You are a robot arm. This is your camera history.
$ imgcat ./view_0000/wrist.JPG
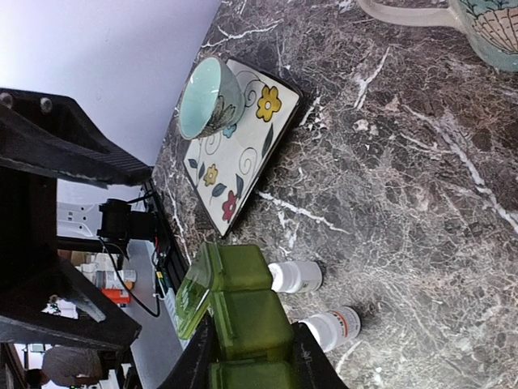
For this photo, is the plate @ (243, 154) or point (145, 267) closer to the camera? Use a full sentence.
Of the plate @ (243, 154) and point (145, 267), the camera is closer to the plate @ (243, 154).
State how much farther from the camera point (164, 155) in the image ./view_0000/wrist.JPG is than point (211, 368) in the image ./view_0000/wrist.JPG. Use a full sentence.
Relative to point (211, 368) in the image ./view_0000/wrist.JPG, point (164, 155) in the image ./view_0000/wrist.JPG is further back by 58.0 cm.
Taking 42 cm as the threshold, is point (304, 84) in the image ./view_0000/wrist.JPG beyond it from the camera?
no
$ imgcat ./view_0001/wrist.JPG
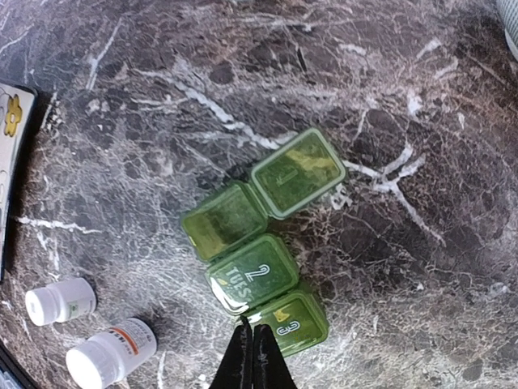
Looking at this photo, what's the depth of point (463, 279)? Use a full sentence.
In camera coordinates, point (463, 279) has a depth of 11.9 cm.
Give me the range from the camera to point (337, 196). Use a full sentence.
Along the camera's viewing axis, point (337, 196) is 14.0 cm out.
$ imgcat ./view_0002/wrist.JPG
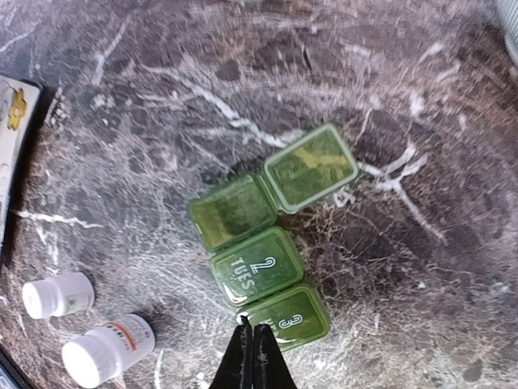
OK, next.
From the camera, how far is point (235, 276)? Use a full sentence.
The photo places point (235, 276) at a depth of 12.7 cm.
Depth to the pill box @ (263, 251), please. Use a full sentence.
The pill box @ (263, 251) is at a depth of 12.4 cm.
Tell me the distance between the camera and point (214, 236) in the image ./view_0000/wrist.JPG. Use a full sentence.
Along the camera's viewing axis, point (214, 236) in the image ./view_0000/wrist.JPG is 40.8 cm out.
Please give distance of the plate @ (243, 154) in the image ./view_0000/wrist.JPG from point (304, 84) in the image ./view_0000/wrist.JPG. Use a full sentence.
Measured in 3D, the distance from the plate @ (243, 154) in the image ./view_0000/wrist.JPG to point (304, 84) in the image ./view_0000/wrist.JPG is 12.0 cm.
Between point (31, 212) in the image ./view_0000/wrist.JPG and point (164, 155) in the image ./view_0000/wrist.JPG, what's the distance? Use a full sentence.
Point (31, 212) in the image ./view_0000/wrist.JPG and point (164, 155) in the image ./view_0000/wrist.JPG are 55.9 cm apart.
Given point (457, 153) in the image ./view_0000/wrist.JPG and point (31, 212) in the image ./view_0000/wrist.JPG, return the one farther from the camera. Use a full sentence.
In terms of distance to the camera, between point (457, 153) in the image ./view_0000/wrist.JPG and point (31, 212) in the image ./view_0000/wrist.JPG the larger belongs to point (457, 153) in the image ./view_0000/wrist.JPG.
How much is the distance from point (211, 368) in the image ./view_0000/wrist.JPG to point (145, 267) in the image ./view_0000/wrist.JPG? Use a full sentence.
Point (211, 368) in the image ./view_0000/wrist.JPG and point (145, 267) in the image ./view_0000/wrist.JPG are 64.8 cm apart.
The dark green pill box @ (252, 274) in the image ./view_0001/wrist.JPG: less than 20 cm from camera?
yes
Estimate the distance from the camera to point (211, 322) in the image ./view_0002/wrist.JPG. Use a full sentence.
From the lens, point (211, 322) in the image ./view_0002/wrist.JPG is about 15.5 cm away.
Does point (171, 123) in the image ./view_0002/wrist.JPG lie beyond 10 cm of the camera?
yes
